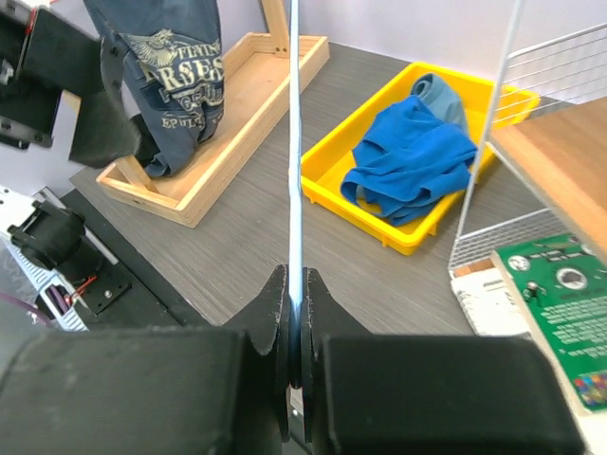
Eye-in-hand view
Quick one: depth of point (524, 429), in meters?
0.029 meters

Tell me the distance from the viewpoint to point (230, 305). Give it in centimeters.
55.3 centimeters

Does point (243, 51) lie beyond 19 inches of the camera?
yes

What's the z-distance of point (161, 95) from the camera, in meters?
0.664 meters

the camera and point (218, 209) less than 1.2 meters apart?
yes

